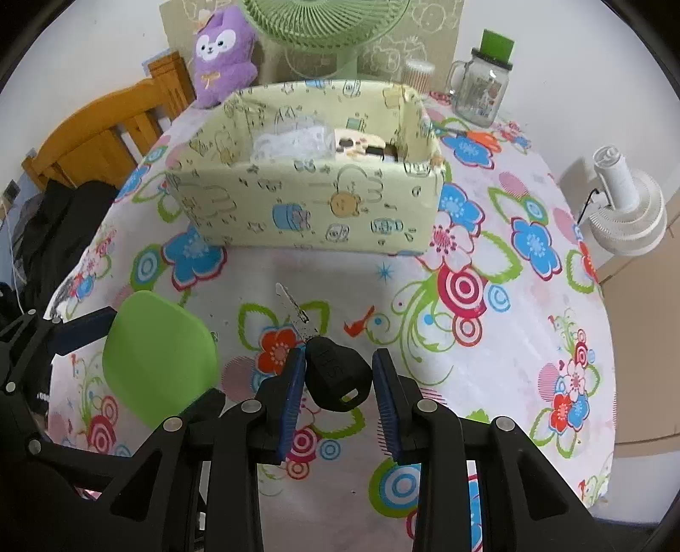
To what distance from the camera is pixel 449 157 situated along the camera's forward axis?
0.295 metres

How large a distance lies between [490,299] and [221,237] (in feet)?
0.820

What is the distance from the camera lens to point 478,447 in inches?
2.41

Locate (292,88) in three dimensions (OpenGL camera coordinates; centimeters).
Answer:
(-4.7, 20.9, -20.8)

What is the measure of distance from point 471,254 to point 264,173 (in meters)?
0.198

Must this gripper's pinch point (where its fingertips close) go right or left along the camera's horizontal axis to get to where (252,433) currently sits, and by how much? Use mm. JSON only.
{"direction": "left", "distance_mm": 27}

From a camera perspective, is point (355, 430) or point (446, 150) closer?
point (355, 430)

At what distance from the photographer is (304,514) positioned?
5.53 inches

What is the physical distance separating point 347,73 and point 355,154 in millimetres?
244

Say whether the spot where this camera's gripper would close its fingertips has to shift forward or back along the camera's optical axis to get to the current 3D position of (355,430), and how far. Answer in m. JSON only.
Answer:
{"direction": "forward", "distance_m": 0.041}

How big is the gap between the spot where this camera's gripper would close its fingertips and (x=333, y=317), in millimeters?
78

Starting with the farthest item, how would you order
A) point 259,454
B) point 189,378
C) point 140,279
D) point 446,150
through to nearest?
point 446,150
point 140,279
point 189,378
point 259,454

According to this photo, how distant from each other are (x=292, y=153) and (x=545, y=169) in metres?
0.418

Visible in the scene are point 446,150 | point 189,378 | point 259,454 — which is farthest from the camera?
point 446,150

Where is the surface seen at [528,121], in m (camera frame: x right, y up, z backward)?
(0.464, 0.411, -0.405)

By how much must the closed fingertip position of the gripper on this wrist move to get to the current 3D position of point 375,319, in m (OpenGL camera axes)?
(0.029, 0.014, -0.076)

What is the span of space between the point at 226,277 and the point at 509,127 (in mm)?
556

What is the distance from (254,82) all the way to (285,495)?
67.8cm

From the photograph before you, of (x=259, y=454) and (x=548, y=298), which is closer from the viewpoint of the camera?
(x=259, y=454)

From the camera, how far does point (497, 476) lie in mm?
48

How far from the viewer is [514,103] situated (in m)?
0.378

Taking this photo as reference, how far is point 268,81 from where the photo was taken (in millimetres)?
416

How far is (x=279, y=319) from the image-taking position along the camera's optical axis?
206 millimetres

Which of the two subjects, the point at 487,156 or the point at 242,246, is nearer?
the point at 242,246

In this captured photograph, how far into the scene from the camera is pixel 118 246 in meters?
0.242

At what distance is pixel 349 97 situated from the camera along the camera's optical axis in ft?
0.706

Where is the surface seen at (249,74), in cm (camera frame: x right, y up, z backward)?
(-16.0, 39.3, -33.4)
